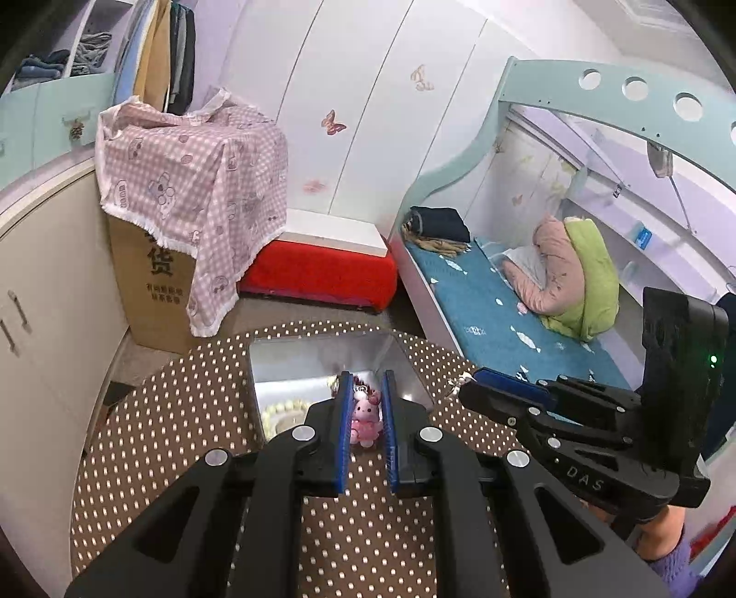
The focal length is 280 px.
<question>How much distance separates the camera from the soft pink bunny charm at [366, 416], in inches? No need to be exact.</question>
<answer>I'd say 5 in.</answer>
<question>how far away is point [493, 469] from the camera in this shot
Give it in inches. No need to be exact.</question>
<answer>I'd say 3 in.</answer>
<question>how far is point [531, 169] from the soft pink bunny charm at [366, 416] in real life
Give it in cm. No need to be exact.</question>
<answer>My estimate is 191 cm.</answer>
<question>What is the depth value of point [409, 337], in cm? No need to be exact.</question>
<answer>It's 39 cm away.</answer>
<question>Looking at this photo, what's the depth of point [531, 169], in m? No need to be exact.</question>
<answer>The depth is 1.44 m.</answer>
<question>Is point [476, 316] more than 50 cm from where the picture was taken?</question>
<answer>yes</answer>
